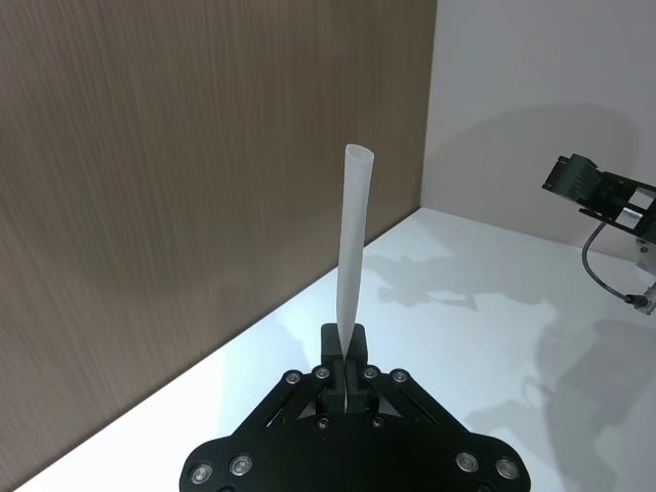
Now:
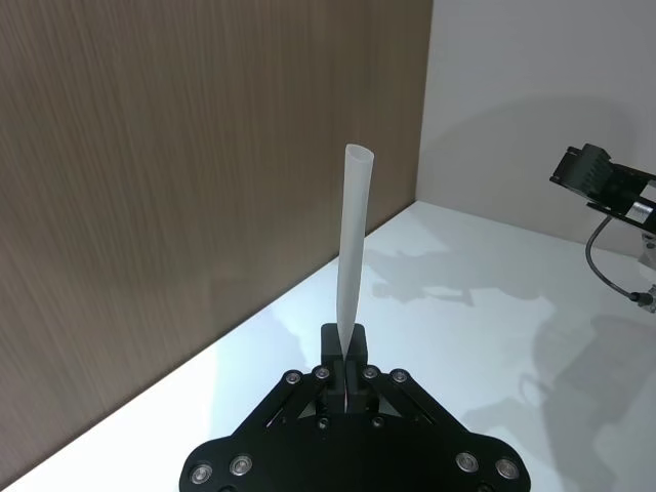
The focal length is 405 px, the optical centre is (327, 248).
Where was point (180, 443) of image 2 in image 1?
[191, 442]
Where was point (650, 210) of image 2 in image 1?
[640, 216]
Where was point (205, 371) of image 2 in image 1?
[215, 373]
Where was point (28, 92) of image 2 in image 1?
[52, 107]
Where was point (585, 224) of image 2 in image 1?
[589, 230]
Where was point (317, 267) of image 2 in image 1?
[322, 272]
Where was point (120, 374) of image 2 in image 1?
[133, 375]
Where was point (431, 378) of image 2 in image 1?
[434, 380]
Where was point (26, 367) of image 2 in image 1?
[45, 366]
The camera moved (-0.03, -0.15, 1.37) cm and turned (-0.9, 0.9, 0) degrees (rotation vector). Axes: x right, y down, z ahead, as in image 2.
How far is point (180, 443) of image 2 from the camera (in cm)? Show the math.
Match in image 1: (191, 442)
Lens distortion: small
Corrected for the turn = (191, 442) rotated by (0.9, -0.9, 0) degrees = (185, 435)
Disparity in y = 435 − 443 = -8 px, too small to triangulate
Estimated depth ≈ 38.2 cm
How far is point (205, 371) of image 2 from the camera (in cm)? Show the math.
Match in image 1: (215, 373)
Lens distortion: small
Corrected for the turn = (215, 373) rotated by (0.9, -0.9, 0) degrees = (209, 367)
Disparity in x = 209 − 205 = 4 px, too small to triangulate
Estimated depth ≈ 45.9 cm
